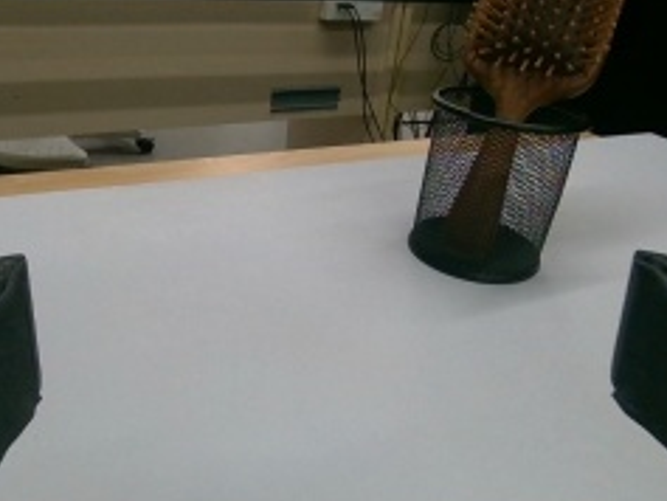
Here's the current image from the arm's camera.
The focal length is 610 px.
[request] depth of pixel 417,144
[1] 34.6 centimeters
[2] 135.0 centimeters
[3] 68.3 centimeters
[4] 17.5 centimeters
[reply] 3
[request] Pixel 215,432 is how far from the camera?
[1] 4.0 centimeters
[2] 24.2 centimeters
[3] 7.3 centimeters
[4] 13.3 centimeters
[reply] 2
[request] Camera-to-cup at 491,189 range?
[1] 17.4 centimeters
[2] 35.6 centimeters
[reply] 2
[request] camera to pixel 578,325 distance pls
[1] 16.9 centimeters
[2] 151.1 centimeters
[3] 72.8 centimeters
[4] 35.1 centimeters
[reply] 4
[request] depth from camera for pixel 102,71
[1] 296.8 centimeters
[2] 64.1 centimeters
[3] 137.9 centimeters
[reply] 3
[request] Estimate how far from the lens pixel 347,29 is.
[1] 164.4 centimeters
[2] 344.3 centimeters
[3] 113.6 centimeters
[4] 237.9 centimeters
[reply] 1
